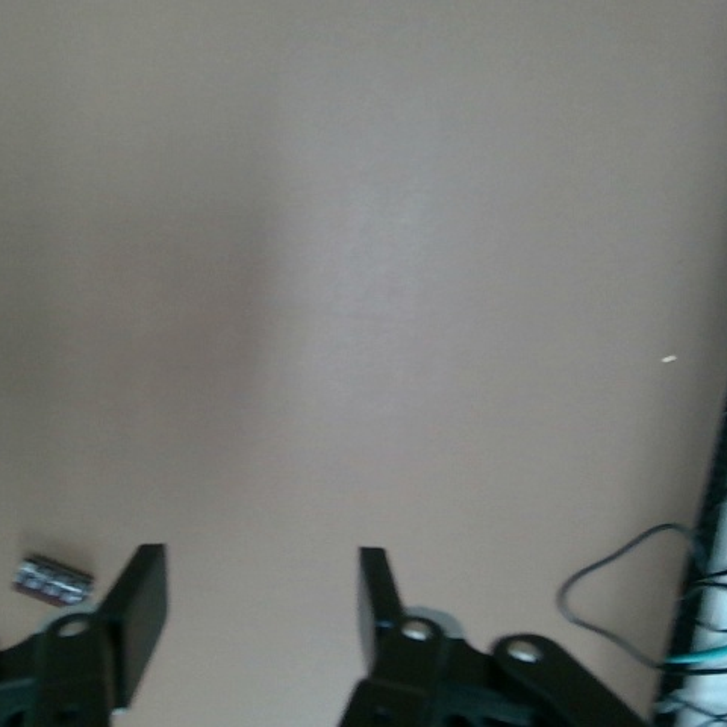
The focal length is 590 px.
Looking at this picture, how long is the small black block in cm? Write "skip" for anything that's not in the picture. -> about 6.5 cm
